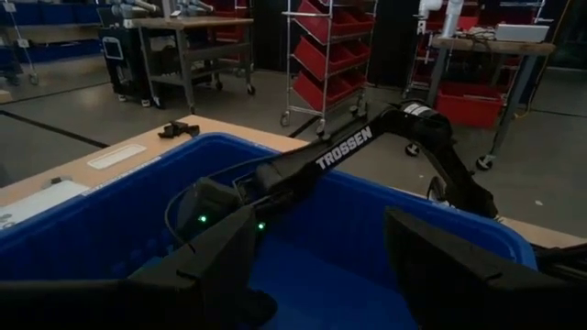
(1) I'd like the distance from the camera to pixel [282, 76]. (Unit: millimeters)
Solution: 4879 millimeters, roughly.
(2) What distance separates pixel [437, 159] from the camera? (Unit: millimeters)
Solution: Pixel [437, 159] sits about 516 millimeters away.
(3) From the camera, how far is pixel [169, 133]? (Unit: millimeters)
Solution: Estimated at 1189 millimeters.
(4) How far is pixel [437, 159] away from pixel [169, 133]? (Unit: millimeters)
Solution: Best guess: 1020 millimeters.
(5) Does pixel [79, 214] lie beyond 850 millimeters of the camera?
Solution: no
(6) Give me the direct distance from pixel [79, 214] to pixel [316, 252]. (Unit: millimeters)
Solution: It's about 395 millimeters.
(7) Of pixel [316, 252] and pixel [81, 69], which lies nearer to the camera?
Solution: Pretty sure it's pixel [316, 252].
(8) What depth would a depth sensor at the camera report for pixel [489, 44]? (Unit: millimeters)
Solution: 2012 millimeters or so.
